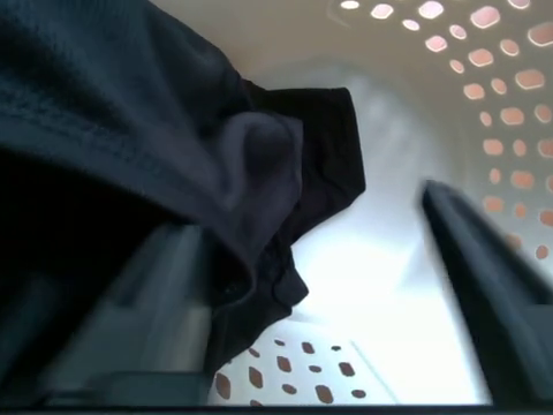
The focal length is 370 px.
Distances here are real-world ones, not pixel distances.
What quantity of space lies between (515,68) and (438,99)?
0.265ft

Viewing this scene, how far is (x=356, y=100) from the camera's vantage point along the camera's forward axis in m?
0.401

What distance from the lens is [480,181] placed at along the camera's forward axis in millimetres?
376

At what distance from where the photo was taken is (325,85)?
1.304ft

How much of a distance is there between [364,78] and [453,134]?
4.34 inches

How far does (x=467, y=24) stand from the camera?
0.986 feet

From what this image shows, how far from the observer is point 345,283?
1.404 ft

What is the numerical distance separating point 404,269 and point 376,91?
201 mm

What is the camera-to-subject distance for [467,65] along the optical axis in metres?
0.331

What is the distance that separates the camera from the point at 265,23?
37.1cm

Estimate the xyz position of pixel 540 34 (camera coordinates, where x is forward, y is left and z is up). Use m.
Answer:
(0.270, -0.200, 0.132)

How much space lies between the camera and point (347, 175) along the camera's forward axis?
1.339ft

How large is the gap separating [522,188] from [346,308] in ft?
0.725

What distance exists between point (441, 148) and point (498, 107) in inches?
2.86

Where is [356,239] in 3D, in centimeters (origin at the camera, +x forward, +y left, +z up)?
(42.5, -9.3, -3.7)

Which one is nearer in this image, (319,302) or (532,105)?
(532,105)

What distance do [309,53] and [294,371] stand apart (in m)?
0.311

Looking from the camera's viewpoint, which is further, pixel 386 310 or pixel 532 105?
pixel 386 310

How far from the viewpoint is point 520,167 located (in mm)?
337

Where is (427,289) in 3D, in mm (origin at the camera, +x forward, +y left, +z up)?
(402, -167, -91)
